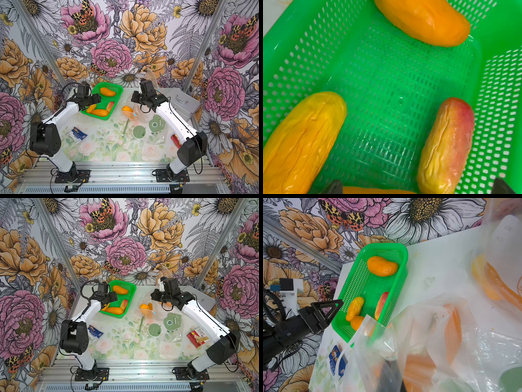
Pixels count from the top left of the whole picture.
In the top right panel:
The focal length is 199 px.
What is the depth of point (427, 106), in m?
0.283
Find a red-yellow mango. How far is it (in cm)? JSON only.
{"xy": [445, 150], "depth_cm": 22.8}
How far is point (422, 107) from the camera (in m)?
0.281
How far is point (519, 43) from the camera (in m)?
0.276
